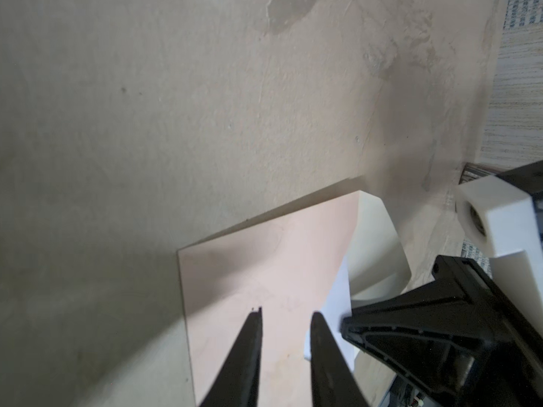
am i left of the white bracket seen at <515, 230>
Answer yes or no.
yes
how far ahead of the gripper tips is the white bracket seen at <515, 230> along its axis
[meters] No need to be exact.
Looks like 0.03 meters.
